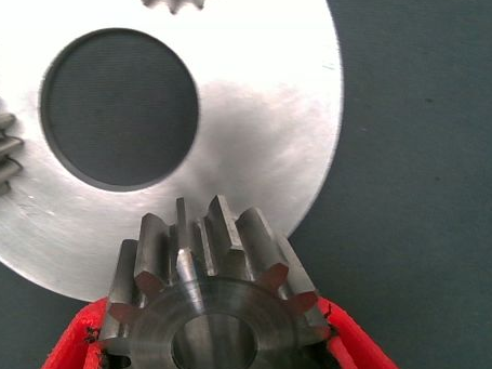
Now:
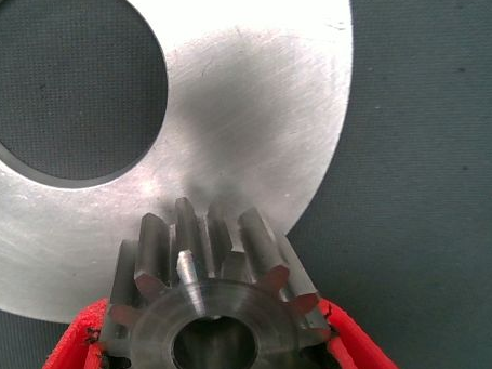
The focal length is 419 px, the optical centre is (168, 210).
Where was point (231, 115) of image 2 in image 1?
[248, 134]
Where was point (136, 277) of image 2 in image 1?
on the gripper
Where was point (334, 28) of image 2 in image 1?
[327, 68]
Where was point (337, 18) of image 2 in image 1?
[330, 62]
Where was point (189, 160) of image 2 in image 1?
[214, 170]
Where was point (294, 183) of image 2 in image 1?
[298, 188]
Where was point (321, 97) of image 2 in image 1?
[319, 121]
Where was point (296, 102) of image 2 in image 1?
[299, 124]
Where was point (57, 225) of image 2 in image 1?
[107, 222]
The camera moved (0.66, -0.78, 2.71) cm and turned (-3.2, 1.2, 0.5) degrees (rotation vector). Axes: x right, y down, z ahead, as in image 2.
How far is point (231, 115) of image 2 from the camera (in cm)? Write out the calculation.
Match in image 1: (248, 134)
Lens distortion: small
With the camera's turn undone = (248, 134) rotated by (3.2, -1.2, -0.5) degrees = (239, 109)
Parallax in x = 239 − 231 = 8 px, too small to triangulate
Depth by eye ≈ 9.9 cm
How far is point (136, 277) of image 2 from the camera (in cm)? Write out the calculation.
Match in image 1: it moves with the camera, so can't triangulate
Depth by eye ≈ 7.3 cm
